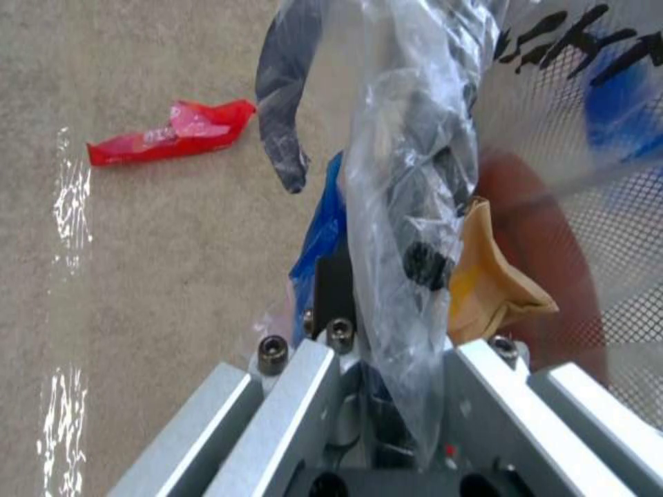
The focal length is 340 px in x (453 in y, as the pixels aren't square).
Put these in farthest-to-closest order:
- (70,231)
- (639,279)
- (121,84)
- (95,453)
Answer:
(121,84) > (70,231) > (95,453) > (639,279)

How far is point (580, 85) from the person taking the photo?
6.34 inches

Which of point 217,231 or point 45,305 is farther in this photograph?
point 217,231

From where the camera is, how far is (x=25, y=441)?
350 mm

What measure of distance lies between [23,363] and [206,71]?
411mm

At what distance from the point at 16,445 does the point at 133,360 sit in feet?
0.38

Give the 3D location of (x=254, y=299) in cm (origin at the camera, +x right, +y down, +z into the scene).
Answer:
(-10.8, 5.5, 48.0)

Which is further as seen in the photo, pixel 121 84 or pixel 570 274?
pixel 121 84

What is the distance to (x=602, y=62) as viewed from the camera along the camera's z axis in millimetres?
150

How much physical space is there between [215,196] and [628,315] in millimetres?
477

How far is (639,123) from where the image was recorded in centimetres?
15.9

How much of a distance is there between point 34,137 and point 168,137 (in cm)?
16.8

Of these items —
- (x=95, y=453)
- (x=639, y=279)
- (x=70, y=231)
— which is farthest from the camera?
(x=70, y=231)

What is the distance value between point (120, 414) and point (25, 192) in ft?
0.82

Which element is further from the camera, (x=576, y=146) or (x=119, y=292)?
(x=119, y=292)

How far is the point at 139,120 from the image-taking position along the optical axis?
20.18 inches

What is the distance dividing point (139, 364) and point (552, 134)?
0.45m

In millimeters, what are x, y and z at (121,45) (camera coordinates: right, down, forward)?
(-344, -250, 549)

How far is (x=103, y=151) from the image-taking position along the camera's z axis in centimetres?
45.2

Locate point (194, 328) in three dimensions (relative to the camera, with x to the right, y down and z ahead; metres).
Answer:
(-0.178, 0.079, 0.439)

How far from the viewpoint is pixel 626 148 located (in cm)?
16.8

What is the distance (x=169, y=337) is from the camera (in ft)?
1.40

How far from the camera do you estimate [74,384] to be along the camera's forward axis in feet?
1.24
